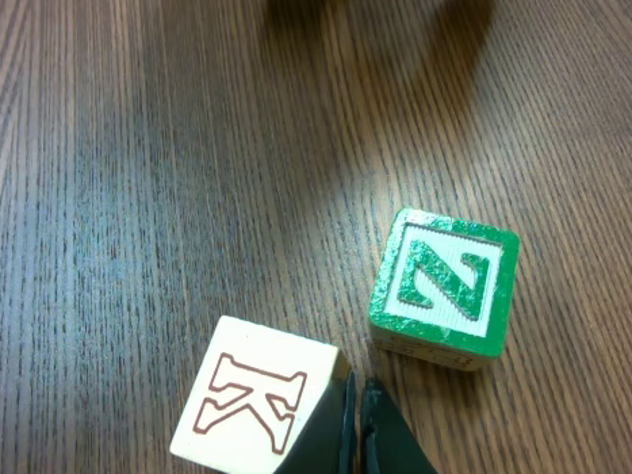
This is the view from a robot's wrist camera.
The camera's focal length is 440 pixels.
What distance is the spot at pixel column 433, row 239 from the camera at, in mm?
101
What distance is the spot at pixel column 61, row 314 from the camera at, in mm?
141
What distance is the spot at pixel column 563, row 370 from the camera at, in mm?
113
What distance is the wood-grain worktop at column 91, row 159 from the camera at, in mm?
163
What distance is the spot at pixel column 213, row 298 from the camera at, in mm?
136
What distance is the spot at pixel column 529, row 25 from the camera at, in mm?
160
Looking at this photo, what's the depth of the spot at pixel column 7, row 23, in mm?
196
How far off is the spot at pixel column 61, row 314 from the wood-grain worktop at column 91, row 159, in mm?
56
